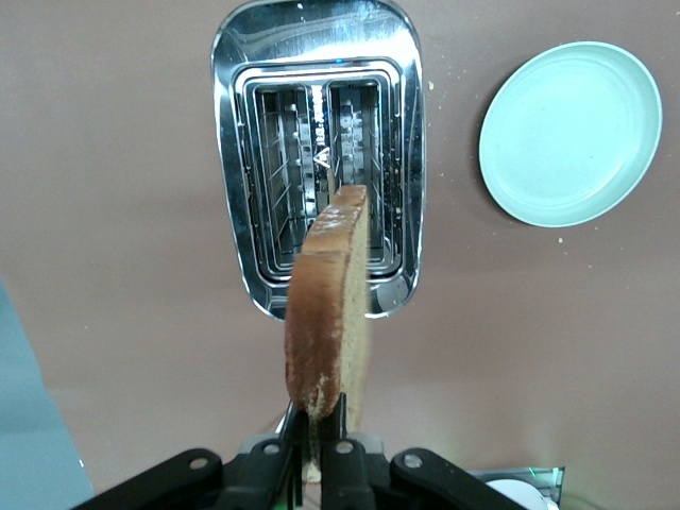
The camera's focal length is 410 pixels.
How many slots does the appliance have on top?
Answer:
It has two slots.
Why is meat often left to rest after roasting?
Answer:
Resting helps the meat keep more of its juices when it is cut.
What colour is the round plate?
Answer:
Pale mint green-blue.
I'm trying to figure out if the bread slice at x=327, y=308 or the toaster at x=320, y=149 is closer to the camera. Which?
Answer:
bread slice
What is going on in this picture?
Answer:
A black gripper is holding a slice of bread near a shiny metal toaster, with a pale plate lying to the right on a brownish surface.
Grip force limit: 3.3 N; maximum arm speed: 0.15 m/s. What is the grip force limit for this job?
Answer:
The grip force limit is 3.3 N.
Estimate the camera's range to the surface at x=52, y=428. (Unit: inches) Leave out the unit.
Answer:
24.5
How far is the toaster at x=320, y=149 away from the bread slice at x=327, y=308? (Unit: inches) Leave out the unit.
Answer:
7.6
